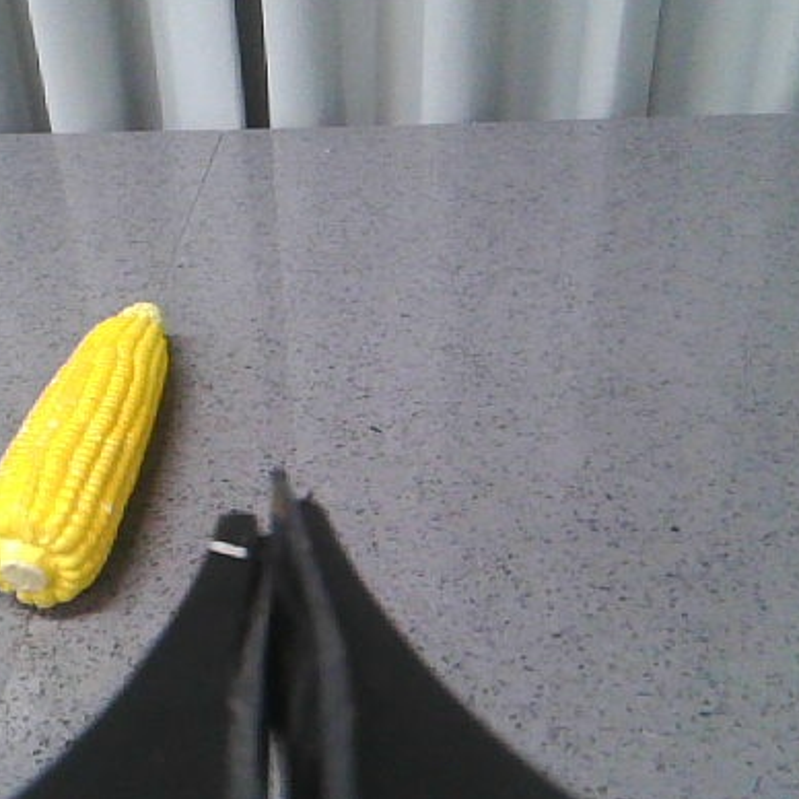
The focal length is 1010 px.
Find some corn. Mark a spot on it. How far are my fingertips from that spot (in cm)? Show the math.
Where the fingertips would meet: at (283, 588), depth ≈ 11.7 cm
Corn: at (42, 534), depth ≈ 35.2 cm
Forward = object depth - fingertip depth = 35.2 - 11.7 = 23.5 cm
Right of the fingertips ≈ -7.7 cm
Down from the fingertips ≈ 4.6 cm
Straight-line distance = sqrt(forward^2 + right^2 + down^2) = sqrt(23.5^2 + (-7.7)^2 + 4.6^2) = 25.2 cm
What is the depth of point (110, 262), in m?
0.603
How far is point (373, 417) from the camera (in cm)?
45.8
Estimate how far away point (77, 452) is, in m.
0.380
